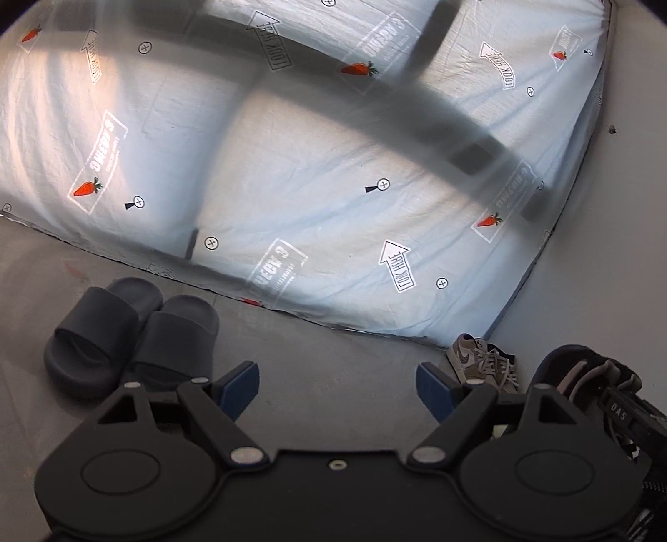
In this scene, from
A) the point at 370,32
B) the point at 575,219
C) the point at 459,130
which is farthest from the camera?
the point at 575,219

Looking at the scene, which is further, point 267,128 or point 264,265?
point 264,265

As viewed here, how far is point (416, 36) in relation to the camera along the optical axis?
49.0 cm

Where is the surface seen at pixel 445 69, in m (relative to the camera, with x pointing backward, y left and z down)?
(-0.527, -0.228, -0.478)

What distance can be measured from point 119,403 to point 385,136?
622 mm

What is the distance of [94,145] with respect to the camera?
44.8 cm

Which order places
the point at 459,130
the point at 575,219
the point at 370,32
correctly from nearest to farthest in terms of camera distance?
the point at 370,32 → the point at 459,130 → the point at 575,219

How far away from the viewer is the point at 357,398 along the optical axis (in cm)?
51.3

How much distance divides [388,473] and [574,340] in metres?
0.840

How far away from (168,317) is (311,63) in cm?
50.8

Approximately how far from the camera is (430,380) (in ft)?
0.410

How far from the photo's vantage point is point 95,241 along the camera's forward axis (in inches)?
19.90

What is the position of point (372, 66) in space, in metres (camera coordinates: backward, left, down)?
(-0.505, -0.062, -0.445)

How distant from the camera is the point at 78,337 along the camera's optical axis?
270mm

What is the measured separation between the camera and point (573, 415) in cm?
6.7

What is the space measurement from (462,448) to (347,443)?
39.3 cm

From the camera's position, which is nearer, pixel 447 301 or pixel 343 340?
pixel 343 340

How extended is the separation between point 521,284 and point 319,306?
1.999 feet

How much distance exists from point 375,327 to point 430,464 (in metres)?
0.705

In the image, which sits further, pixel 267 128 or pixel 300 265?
pixel 300 265

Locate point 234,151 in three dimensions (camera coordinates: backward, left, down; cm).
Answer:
(-52.2, 20.0, -25.9)

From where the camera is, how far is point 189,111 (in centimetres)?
46.4

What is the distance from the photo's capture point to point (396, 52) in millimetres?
502
